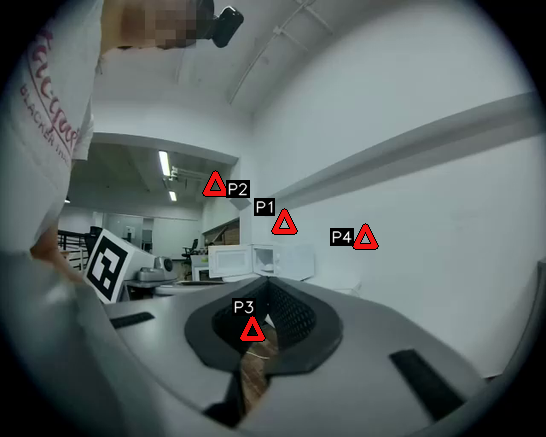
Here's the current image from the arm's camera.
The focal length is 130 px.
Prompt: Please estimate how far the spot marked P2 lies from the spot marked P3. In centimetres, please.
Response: 414.9 centimeters

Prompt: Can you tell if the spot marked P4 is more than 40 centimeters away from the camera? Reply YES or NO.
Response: YES

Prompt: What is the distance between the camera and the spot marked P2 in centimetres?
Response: 372.3 centimeters

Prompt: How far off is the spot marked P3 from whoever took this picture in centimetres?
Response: 8.1 centimeters

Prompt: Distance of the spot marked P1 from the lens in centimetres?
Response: 130.2 centimeters

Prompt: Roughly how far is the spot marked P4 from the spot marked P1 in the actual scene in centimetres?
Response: 76.4 centimeters

